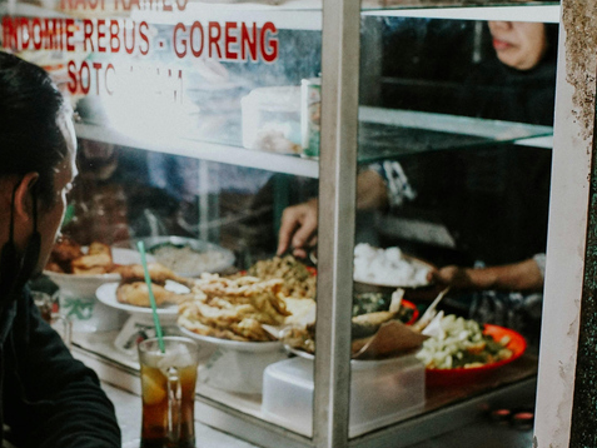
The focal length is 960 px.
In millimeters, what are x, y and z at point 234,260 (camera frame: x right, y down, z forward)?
(-147, 85, 2211)

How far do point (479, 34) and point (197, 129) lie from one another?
118cm

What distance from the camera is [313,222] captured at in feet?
6.84

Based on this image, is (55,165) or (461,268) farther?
(461,268)

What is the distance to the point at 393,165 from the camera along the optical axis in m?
2.57

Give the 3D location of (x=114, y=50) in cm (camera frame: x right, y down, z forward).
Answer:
(-39, -37, 201)

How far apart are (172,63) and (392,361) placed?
717 mm

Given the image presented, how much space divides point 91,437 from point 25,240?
366 millimetres

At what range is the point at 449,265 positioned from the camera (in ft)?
8.76

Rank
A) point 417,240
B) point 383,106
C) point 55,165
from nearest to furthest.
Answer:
point 55,165
point 383,106
point 417,240

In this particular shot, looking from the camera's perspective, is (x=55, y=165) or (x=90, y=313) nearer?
(x=55, y=165)

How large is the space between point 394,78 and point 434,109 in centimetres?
30

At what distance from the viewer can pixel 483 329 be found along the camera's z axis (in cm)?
223

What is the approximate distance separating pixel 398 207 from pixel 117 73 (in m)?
0.97

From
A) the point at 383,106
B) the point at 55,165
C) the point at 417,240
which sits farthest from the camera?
the point at 417,240

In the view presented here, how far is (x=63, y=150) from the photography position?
1.62m

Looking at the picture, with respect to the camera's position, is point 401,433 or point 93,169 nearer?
point 401,433

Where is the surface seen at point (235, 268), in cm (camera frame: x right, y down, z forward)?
(-14, 10, 220)

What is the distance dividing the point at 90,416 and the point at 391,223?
1.15 metres

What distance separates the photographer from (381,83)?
6.73 feet

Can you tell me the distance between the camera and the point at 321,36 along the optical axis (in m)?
1.60

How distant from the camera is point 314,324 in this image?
169 centimetres

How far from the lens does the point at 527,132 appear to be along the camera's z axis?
2.09 m
